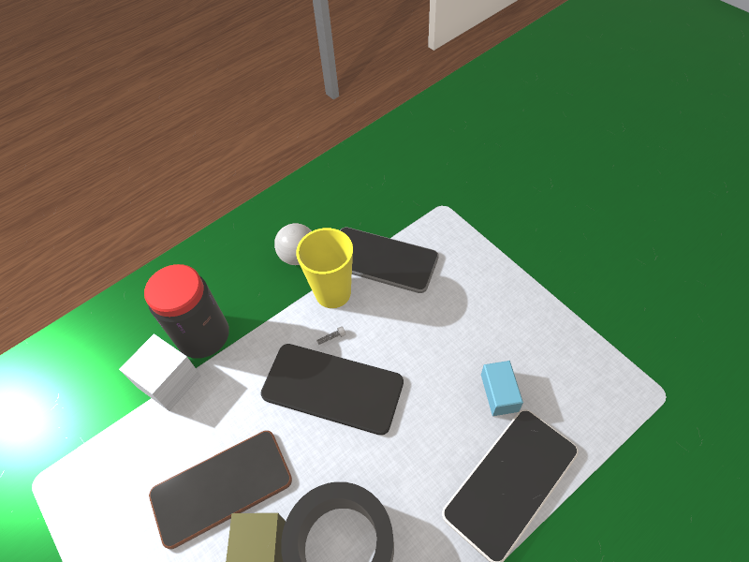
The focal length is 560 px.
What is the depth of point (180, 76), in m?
2.405
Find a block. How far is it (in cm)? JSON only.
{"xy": [501, 388], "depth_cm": 63.2}
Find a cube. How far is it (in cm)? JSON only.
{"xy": [161, 372], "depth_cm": 63.7}
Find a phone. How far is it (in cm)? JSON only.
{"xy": [509, 485], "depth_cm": 59.7}
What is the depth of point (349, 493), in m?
0.562
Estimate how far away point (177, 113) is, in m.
2.272
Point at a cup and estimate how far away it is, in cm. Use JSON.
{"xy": [326, 258], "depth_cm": 72.4}
